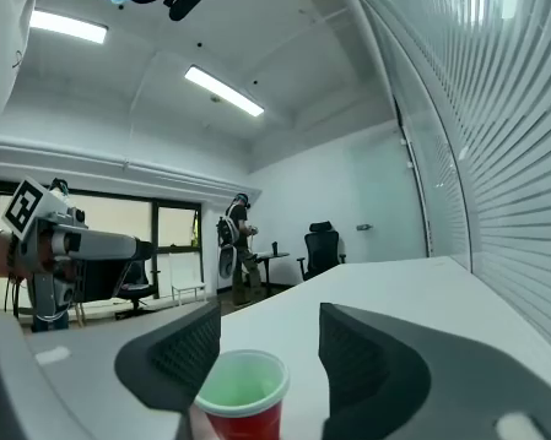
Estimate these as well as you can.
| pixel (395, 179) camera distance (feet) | 7.6 |
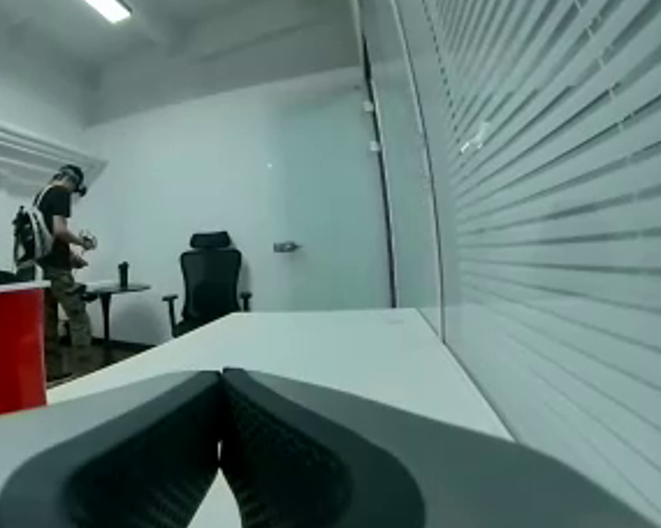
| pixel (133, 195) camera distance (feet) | 10.3 |
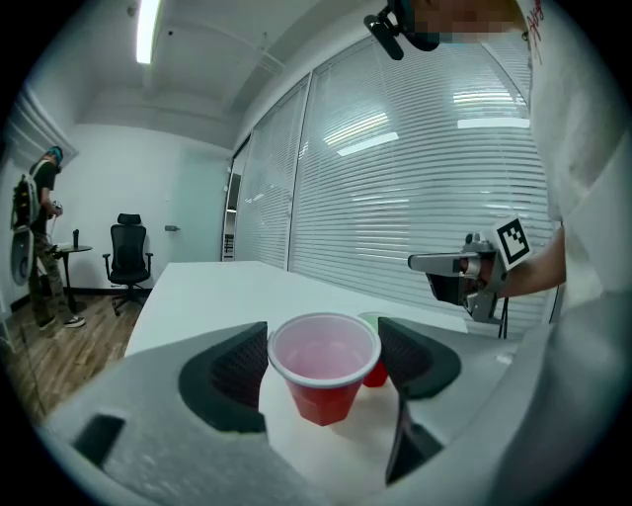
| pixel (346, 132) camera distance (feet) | 2.0 |
